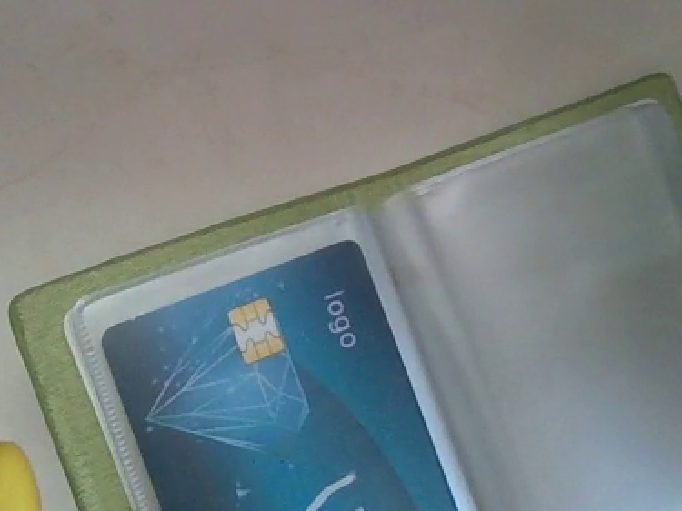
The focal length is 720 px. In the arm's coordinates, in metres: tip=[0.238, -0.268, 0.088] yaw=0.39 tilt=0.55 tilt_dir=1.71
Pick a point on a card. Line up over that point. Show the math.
Card: at (251, 413)
Going straight down, the gripper lands at: (351, 404)
Gap right in the picture ≈ -0.020 m
Gap up in the picture ≈ -0.001 m
Picture right, in the arm's axes = (cos(yaw), sin(yaw)) = (cos(0.39), sin(0.39)) = (0.925, 0.380)
Picture up, in the arm's axes = (-sin(yaw), cos(yaw)) = (-0.380, 0.925)
Move = gap right * picture right + gap up * picture up = -0.020 * (0.925, 0.380) + (-0.001) * (-0.380, 0.925) = (-0.018, -0.009) m
Target = tip + move = (0.238, -0.268) + (-0.018, -0.009) = (0.220, -0.277) m
Distance to move = sqrt((-0.018)^2 + (-0.009)^2) = 0.02012 m
Already lined up (within 0.02 m)? 0.02012 >= 0.02, so no
